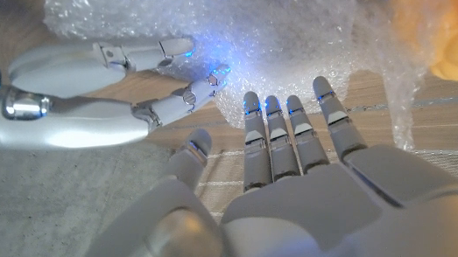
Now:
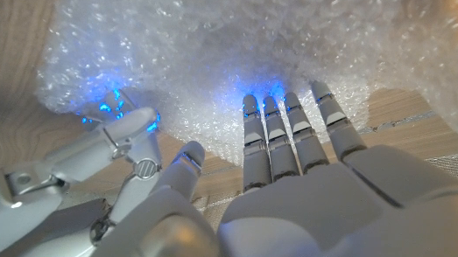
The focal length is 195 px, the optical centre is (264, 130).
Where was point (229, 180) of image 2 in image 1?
[215, 136]
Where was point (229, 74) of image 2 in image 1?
[223, 30]
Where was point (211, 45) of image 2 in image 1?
[210, 0]
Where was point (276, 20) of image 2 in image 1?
out of view
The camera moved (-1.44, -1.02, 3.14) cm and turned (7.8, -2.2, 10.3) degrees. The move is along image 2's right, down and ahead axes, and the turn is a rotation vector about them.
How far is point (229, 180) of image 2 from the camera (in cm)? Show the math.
Same point in image 1: (215, 136)
Lens distortion: small
Without the rotation = (215, 136) rotated by (-7.8, 2.2, -10.3) degrees = (226, 171)
Parallax in y = 171 − 180 = -9 px, too small to triangulate
Depth ≈ 58.4 cm
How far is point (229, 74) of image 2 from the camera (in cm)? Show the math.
Same point in image 1: (223, 30)
Lens distortion: small, but non-square pixels can throw off triangulation
Depth ≈ 16.1 cm
